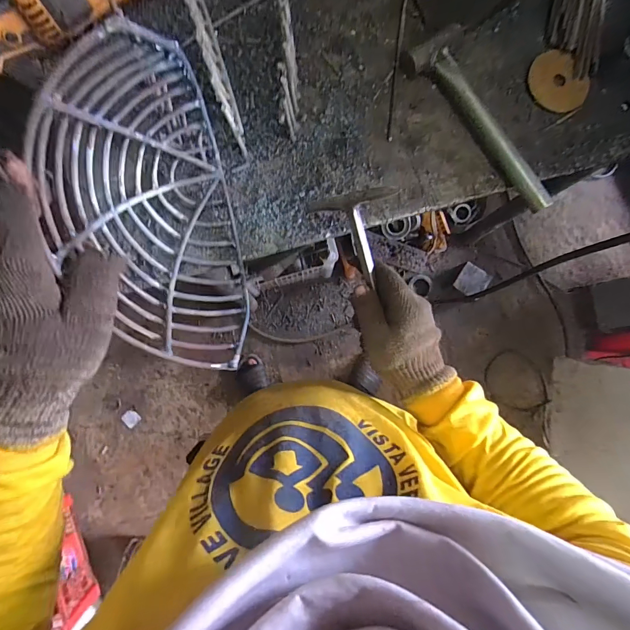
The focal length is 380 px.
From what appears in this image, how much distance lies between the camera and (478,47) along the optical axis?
0.46m

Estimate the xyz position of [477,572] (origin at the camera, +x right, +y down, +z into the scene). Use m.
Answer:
(0.073, 0.116, 0.169)

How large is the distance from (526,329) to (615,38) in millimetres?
1074

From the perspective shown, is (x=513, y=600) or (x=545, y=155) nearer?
(x=513, y=600)

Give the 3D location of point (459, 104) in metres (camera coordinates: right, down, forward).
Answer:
(0.170, -0.247, 0.441)

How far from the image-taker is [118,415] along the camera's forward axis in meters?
1.28

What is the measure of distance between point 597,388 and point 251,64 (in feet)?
4.06

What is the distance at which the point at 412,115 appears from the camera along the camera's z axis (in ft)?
1.48

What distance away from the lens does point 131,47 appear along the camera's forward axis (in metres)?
0.23

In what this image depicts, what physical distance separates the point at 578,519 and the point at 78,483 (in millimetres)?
1425

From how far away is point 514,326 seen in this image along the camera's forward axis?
4.488ft

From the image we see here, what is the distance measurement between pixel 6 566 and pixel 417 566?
27.4 centimetres

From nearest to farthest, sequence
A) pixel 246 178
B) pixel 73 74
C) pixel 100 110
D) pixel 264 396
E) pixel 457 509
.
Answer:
pixel 457 509 < pixel 73 74 < pixel 100 110 < pixel 264 396 < pixel 246 178

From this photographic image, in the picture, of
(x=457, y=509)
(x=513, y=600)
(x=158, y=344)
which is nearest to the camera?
(x=513, y=600)

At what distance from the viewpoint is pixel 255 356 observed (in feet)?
4.20

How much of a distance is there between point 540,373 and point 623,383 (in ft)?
1.07

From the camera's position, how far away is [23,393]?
0.798ft

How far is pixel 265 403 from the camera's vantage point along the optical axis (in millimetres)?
375

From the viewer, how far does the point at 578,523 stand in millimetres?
306

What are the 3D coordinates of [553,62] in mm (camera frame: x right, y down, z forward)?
(287, -305, 453)

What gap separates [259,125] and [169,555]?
0.43m

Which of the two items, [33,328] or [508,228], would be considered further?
[508,228]
